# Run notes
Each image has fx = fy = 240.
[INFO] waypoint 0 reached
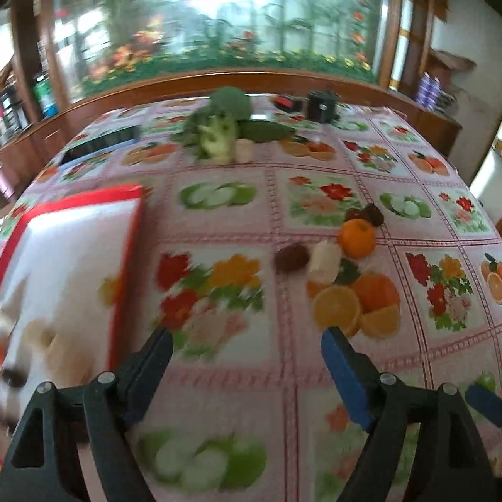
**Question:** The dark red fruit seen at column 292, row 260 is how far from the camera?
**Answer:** 7.1 inches or so.

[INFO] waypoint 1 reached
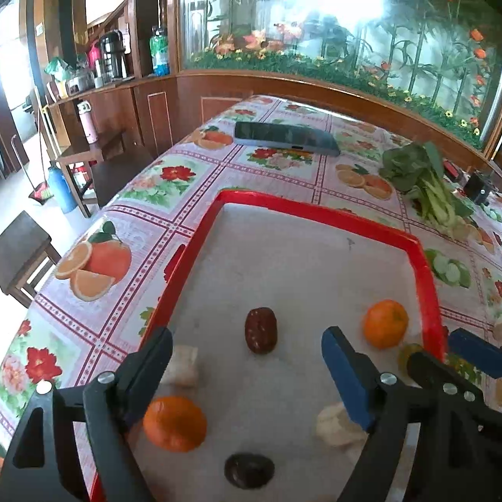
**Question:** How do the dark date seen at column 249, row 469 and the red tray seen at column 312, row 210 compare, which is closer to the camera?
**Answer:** The dark date, by the look of it.

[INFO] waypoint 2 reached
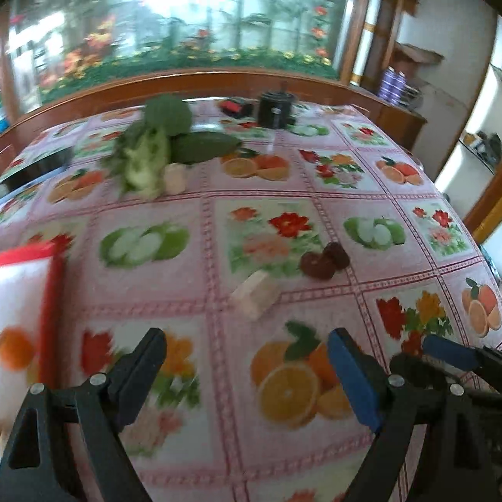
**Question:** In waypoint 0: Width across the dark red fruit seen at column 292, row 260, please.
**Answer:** Approximately 1.2 inches.

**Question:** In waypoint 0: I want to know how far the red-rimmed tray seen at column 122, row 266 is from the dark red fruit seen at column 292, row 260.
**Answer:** Roughly 5.1 inches.

